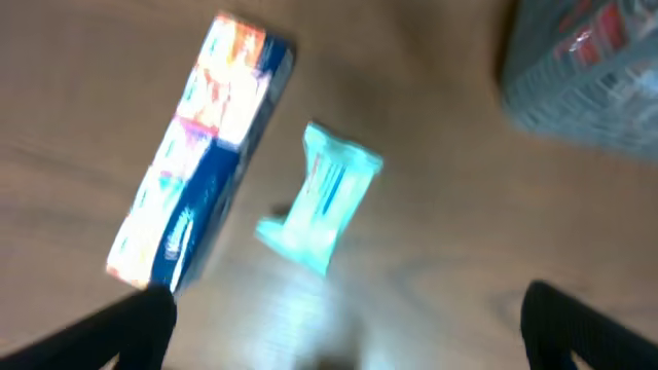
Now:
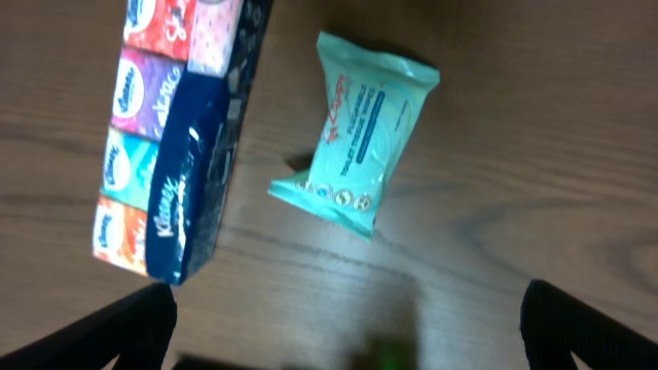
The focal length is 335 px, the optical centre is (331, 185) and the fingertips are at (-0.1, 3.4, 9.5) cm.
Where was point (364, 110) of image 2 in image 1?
[330, 179]
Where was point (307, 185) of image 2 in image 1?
[284, 227]
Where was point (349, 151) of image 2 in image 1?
[317, 206]
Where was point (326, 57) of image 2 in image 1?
[310, 140]
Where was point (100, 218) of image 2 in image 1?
[120, 240]
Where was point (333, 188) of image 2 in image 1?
[303, 231]
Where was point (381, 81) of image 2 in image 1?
[344, 161]
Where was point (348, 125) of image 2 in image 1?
[318, 188]
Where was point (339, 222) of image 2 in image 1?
[304, 259]
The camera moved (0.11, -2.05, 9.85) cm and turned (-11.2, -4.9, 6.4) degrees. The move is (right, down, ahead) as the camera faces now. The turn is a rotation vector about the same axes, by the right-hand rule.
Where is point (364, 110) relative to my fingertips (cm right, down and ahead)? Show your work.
Same point in image 1: (330, 179)
Lens distortion: small
Without the rotation = (330, 179) rotated by (11.2, 4.9, -6.4) degrees = (355, 111)
Parallax in x = 355 - 364 = -9 px, too small to triangulate
Depth by eye: about 22.1 cm
Right of the camera = (x - centre x) * depth / focal length = (364 - 331) * 22.1 / 335 = 2.2 cm
Down from the camera = (y - centre y) * depth / focal length = (110 - 185) * 22.1 / 335 = -4.9 cm
From the fingertips = (right, down, depth) - fingertips = (2.2, -4.9, 22.1) - (-0.1, 3.4, 9.5) = (2.3, -8.3, 12.6) cm
If I closed now, would that point be between the fingertips? no
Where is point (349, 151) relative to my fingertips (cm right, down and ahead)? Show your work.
Same point in image 1: (317, 206)
Lens distortion: small
Without the rotation = (317, 206) rotated by (11.2, 4.9, -6.4) degrees = (344, 140)
Parallax in y = 140 - 151 = -11 px
Pixels from centre = 140 - 185 = -45 px
Depth = (focal length * move down - pixels from centre * move ahead) / parallax = (335 * (-2.05) - (-45) * 9.85) / (-11) = (-686.75 - (-443.25)) / (-11) = -243.5 / (-11) = 22.1 cm
Right of the camera = (x - centre x) * depth / focal length = (349 - 331) * 22.1 / 335 = 1.2 cm
Down from the camera = (y - centre y) * depth / focal length = (151 - 185) * 22.1 / 335 = -2.2 cm
From the fingertips = (right, down, depth) - fingertips = (1.2, -2.2, 22.1) - (-0.1, 3.4, 9.5) = (1.3, -5.6, 12.6) cm
If I closed now, would that point be between the fingertips? no
